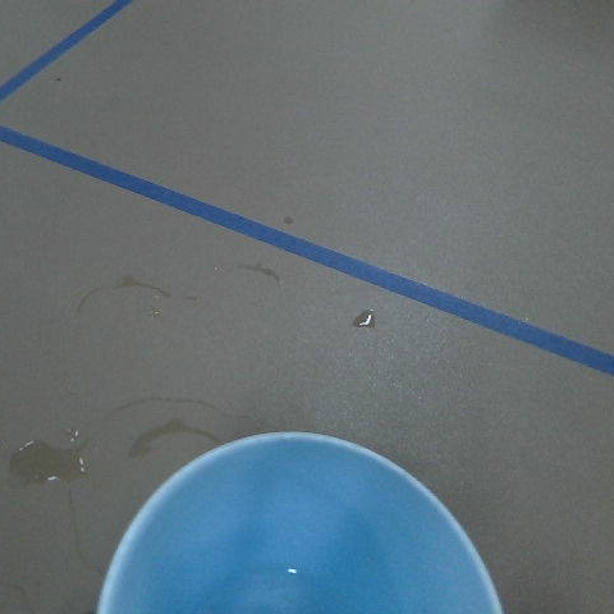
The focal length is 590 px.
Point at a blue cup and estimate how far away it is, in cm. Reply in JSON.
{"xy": [280, 523], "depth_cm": 16.3}
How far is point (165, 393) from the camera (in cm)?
23.1
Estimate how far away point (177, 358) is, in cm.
24.0
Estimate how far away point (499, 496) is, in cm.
20.9
